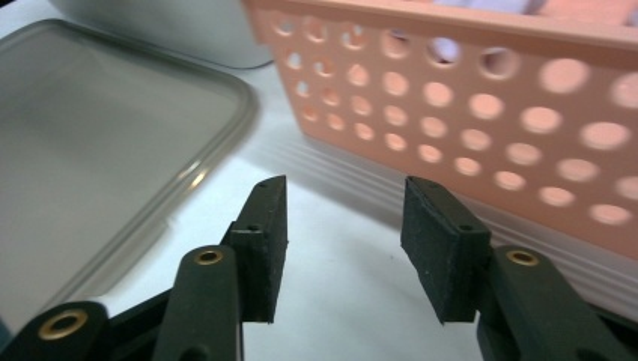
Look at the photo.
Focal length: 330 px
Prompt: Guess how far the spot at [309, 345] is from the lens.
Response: Roughly 11.6 centimetres from the viewpoint.

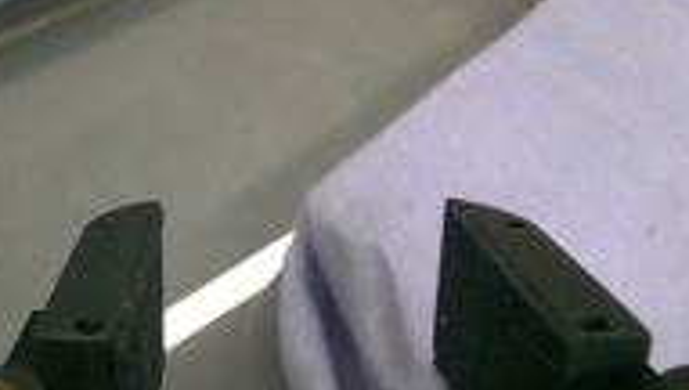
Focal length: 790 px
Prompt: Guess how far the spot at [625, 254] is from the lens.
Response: Roughly 13.8 centimetres from the viewpoint.

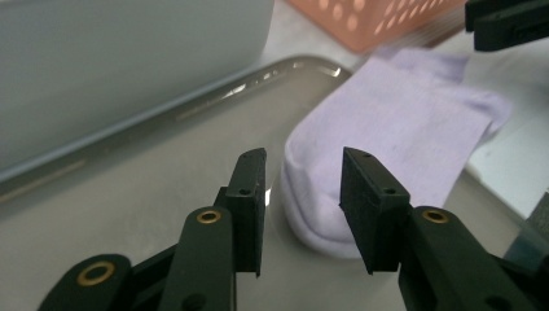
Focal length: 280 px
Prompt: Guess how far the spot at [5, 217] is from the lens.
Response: Roughly 12.3 centimetres from the viewpoint.

